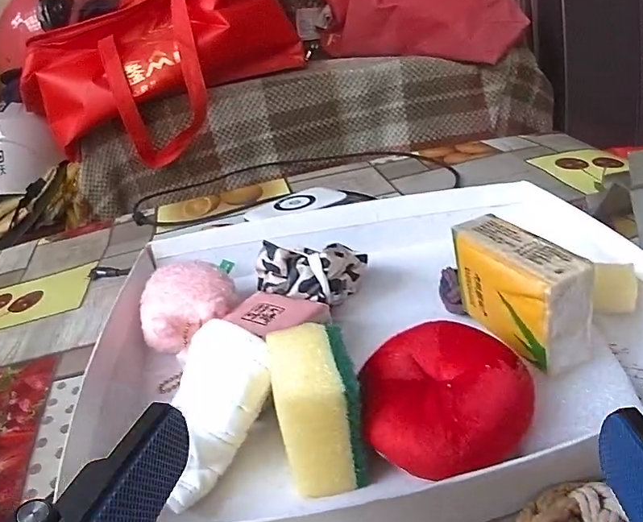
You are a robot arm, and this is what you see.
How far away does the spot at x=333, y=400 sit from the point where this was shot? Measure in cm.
Depth: 16.0 centimeters.
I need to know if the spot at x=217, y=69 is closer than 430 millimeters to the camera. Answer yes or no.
no
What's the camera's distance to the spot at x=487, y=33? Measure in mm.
Estimated at 623 millimeters.
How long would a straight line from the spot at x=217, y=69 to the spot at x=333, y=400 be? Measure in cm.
The distance is about 57.9 centimeters.
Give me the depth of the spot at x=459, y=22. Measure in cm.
The depth is 62.3 centimeters.
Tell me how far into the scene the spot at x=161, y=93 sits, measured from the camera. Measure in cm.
The camera is 61.3 centimeters from the spot at x=161, y=93.
